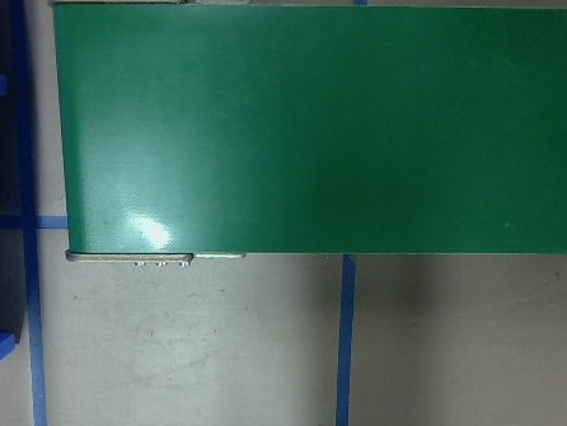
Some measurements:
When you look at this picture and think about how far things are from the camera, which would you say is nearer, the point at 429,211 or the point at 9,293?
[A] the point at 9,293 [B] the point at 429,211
[B]
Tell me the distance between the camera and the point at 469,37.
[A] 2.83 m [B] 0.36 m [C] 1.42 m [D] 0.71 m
[B]
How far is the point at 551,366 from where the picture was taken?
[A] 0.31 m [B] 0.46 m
[B]
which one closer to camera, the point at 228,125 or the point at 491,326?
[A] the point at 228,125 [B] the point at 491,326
[A]
